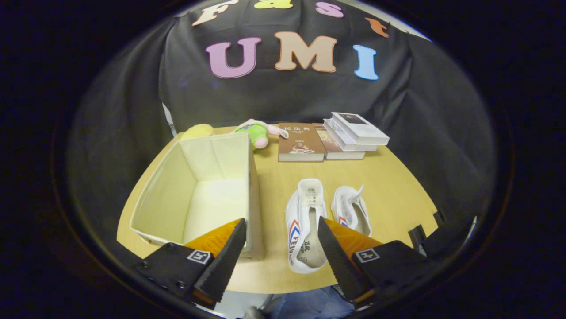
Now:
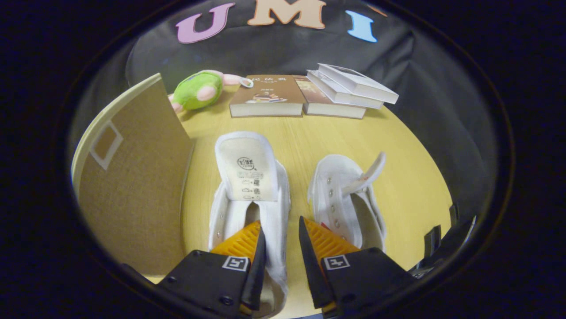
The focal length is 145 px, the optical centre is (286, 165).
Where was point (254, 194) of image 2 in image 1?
[313, 203]
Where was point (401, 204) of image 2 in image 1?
[387, 212]
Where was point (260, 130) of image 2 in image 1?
[299, 171]
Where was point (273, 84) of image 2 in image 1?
[302, 135]
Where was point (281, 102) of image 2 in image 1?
[311, 153]
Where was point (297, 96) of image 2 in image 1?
[320, 147]
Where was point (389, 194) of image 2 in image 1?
[378, 207]
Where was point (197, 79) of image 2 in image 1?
[252, 130]
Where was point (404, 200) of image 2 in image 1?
[389, 210]
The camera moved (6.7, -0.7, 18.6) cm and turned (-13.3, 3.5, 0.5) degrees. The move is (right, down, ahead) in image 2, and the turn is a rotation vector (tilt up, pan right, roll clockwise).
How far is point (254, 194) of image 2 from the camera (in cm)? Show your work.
Match in image 1: (313, 203)
Lens distortion: too large to triangulate
Depth ≈ 12.8 cm
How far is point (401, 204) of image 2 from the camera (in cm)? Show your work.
Match in image 1: (387, 212)
Lens distortion: too large to triangulate
Depth ≈ 19.5 cm
